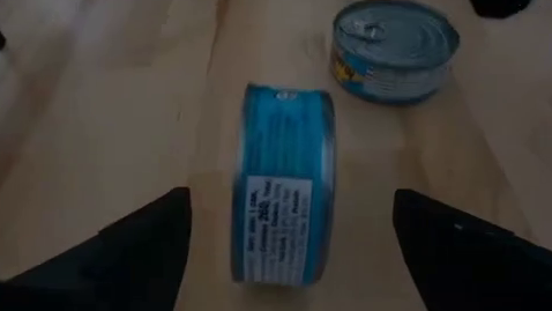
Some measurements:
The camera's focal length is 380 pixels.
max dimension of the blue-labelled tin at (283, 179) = 3 in.
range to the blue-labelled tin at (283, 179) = 5 in.
